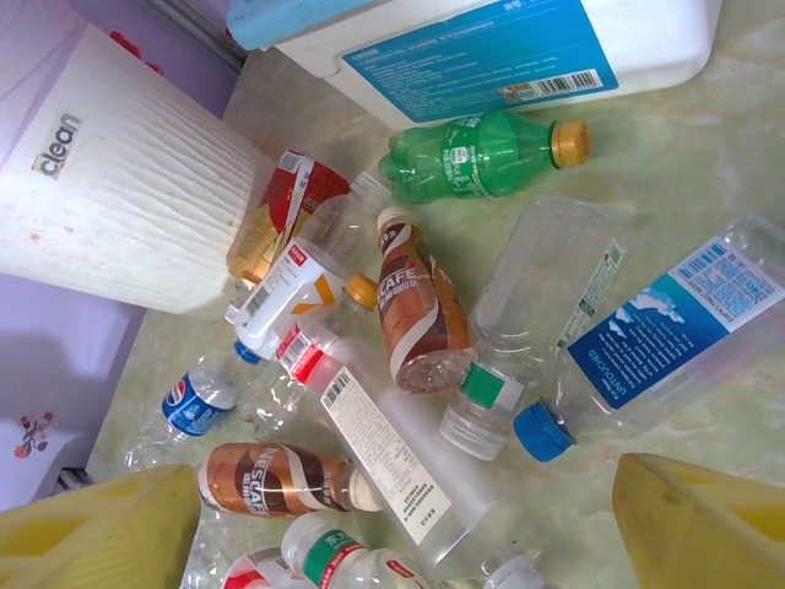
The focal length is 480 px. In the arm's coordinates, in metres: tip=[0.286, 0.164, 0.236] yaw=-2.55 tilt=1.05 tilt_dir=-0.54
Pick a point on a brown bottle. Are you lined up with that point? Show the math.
Brown bottle: at (254, 479)
Spot straight below the gripper: (658, 512)
Error right in the image ≈ -0.265 m
Error up in the image ≈ 0.034 m
Image right, in the arm's axes = (cos(yaw), sin(yaw)) = (cos(-2.55), sin(-2.55)) = (-0.830, -0.558)
Image up, in the arm's axes = (-sin(yaw), cos(yaw)) = (0.558, -0.830)
Move = error right × image right + error up × image up = -0.265 × (-0.830, -0.558) + 0.034 × (0.558, -0.830) = (0.239, 0.120) m
New position = tip + move = (0.286, 0.164) + (0.239, 0.120) = (0.525, 0.284) m
Distance to move = √(0.239² + 0.120²) = 0.267 m
Lined up (within 0.02 m)? 0.267 ≥ 0.02, so no
